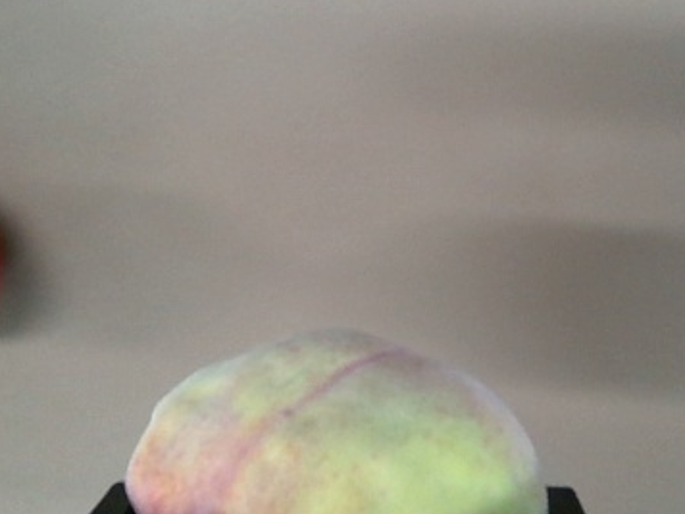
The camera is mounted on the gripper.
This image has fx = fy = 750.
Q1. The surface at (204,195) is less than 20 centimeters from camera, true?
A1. no

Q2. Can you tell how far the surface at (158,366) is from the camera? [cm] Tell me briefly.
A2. The z-distance from the camera to the surface at (158,366) is 35.9 centimeters.

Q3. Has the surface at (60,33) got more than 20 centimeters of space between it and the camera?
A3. yes

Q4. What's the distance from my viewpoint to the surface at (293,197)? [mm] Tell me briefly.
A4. From the lens, the surface at (293,197) is about 306 millimeters away.

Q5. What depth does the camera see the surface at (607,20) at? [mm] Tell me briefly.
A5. The estimated depth of the surface at (607,20) from the camera is 250 millimeters.

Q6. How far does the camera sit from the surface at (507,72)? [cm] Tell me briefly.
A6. Looking through the camera, the surface at (507,72) is about 26.6 centimeters away.

